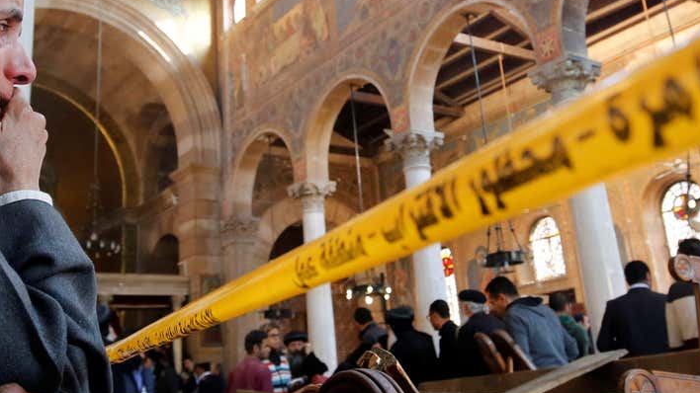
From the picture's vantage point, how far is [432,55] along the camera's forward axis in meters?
10.2

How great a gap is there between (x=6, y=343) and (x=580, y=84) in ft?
26.4

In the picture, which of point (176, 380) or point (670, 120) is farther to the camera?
point (176, 380)

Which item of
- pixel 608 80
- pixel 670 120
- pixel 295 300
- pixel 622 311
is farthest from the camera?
pixel 295 300

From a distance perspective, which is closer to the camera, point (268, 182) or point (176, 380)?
point (176, 380)

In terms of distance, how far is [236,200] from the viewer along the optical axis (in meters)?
14.2

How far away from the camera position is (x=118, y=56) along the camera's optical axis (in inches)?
604

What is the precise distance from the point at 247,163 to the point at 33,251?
13440 mm

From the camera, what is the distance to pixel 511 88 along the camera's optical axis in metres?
15.4

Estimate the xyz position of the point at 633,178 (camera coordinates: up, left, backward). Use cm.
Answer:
(37, -544, -1471)

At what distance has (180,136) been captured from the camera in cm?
1482

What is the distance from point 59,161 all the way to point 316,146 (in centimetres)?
841

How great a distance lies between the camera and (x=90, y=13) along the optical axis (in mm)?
13796

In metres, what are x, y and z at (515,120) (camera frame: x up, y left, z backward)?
(1.48, -3.21, -14.84)

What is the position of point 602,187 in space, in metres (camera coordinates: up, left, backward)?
(0.13, -3.21, -9.75)

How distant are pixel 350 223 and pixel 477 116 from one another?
15.4m

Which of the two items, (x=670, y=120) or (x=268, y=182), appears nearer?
(x=670, y=120)

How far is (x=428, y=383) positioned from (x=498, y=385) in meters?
1.26

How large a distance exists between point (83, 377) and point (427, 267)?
9521 mm

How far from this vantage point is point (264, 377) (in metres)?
7.14

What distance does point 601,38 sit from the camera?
45.0 feet

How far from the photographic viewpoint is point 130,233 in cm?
1687

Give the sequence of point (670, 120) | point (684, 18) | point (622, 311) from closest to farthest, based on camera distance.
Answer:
point (670, 120)
point (622, 311)
point (684, 18)
